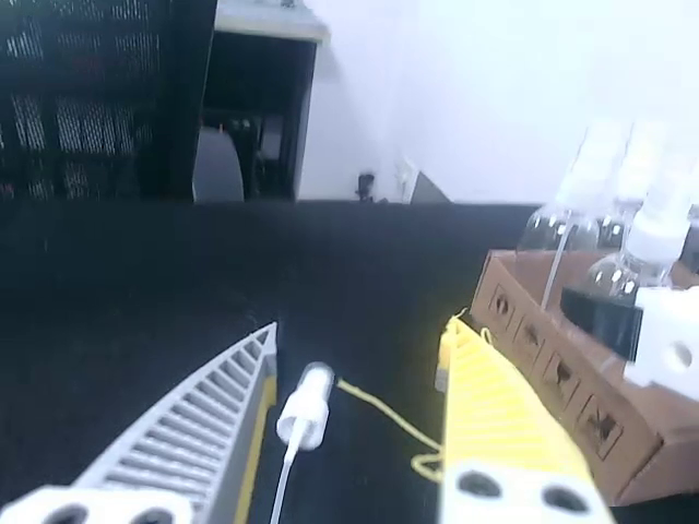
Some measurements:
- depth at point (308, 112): 194.9 cm
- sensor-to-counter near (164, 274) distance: 35.9 cm
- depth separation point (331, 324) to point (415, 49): 133.7 cm
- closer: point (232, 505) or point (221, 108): point (232, 505)
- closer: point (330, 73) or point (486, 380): point (486, 380)
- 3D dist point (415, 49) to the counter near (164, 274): 154.3 cm
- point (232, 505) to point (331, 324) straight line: 25.6 cm
